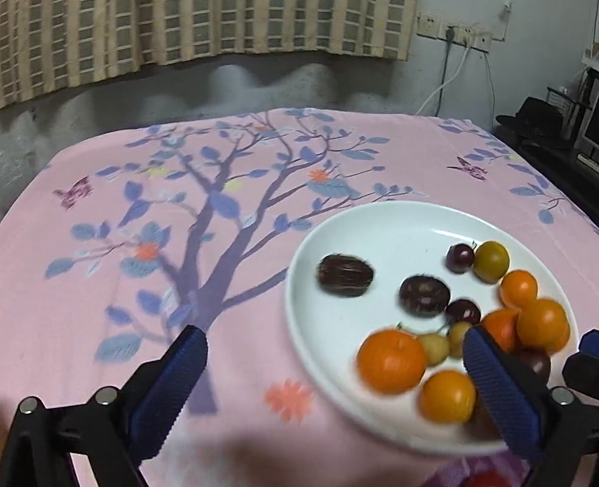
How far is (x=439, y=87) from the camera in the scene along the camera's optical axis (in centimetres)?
99.2

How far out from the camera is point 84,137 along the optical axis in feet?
2.834

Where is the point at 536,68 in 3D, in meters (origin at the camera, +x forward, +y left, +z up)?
(0.940, -1.003, 0.773)

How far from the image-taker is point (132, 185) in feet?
1.246

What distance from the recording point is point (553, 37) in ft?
2.761

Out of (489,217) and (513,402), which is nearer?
(513,402)

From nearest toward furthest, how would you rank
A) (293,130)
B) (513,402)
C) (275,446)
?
(513,402) → (275,446) → (293,130)

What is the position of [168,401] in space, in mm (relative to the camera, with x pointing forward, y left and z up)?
(82, 41, -47)

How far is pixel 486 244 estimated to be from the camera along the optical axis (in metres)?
0.269

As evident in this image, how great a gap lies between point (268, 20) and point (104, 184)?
650mm

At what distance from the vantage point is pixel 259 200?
36.5 centimetres

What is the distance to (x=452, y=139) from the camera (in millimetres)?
548

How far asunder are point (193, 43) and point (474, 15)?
98.3 cm

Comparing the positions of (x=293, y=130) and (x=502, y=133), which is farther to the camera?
(x=502, y=133)

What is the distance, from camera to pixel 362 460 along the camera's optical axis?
162mm

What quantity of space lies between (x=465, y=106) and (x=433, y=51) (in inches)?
10.50

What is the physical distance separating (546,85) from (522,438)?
1.577 m
